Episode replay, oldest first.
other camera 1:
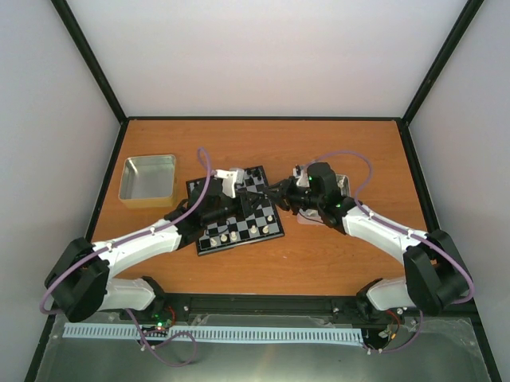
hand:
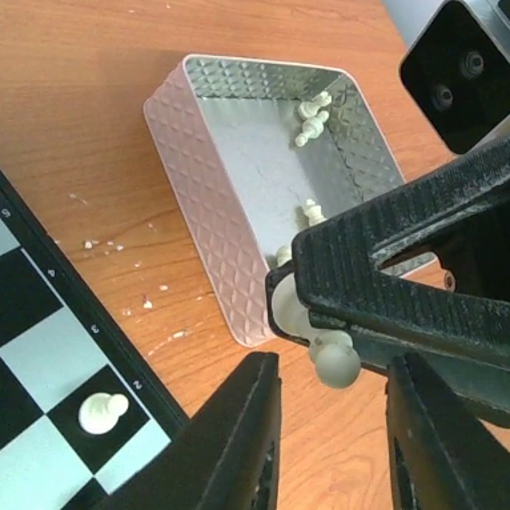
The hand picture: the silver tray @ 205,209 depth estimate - 0.299 metres.
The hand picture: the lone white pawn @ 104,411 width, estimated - 0.017 metres.
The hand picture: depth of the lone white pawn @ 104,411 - 0.210 metres.
